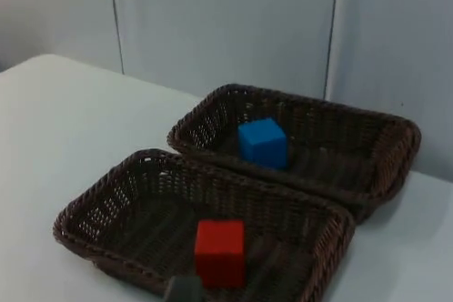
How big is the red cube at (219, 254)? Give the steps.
True size ≈ 6.8 cm
Edges: (219, 221), (219, 286)
Size in pixels = 286 − 221 = 65 px
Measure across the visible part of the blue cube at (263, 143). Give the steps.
True size ≈ 6.1 cm
Edges: (239, 143), (286, 143)
Size in pixels = 286 − 239 = 47 px
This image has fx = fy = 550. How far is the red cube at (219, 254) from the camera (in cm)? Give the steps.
Distance = focal length × true size / size in pixels = 550 × 6.8 / 65 = 57.5 cm
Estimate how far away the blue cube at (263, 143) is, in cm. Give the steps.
Distance = focal length × true size / size in pixels = 550 × 6.1 / 47 = 71.4 cm
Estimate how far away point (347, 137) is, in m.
0.76
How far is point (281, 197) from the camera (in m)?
0.62
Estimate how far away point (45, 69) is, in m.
1.09
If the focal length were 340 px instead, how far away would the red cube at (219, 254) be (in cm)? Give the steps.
Distance = focal length × true size / size in pixels = 340 × 6.8 / 65 = 35.6 cm
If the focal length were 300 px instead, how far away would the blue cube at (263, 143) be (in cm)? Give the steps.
Distance = focal length × true size / size in pixels = 300 × 6.1 / 47 = 38.9 cm
